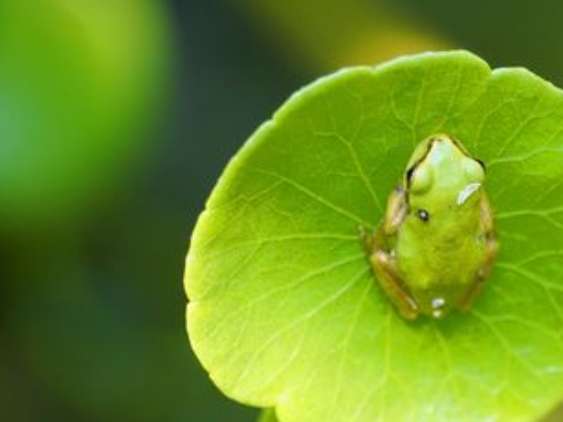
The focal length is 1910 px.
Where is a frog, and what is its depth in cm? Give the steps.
Location: (435, 233)
Opposite edges: (422, 314), (450, 136)
Apparent size = √((450 − 422)² + (314 − 136)²) = 180 px
True size ≈ 1.8 cm
Depth = focal length × true size ÷ apparent size = 1910 × 1.8 ÷ 180 = 19.1 cm
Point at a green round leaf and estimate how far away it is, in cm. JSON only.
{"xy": [329, 290], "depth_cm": 19.1}
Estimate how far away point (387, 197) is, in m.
0.189
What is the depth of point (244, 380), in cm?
18.4
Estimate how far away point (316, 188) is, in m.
0.183
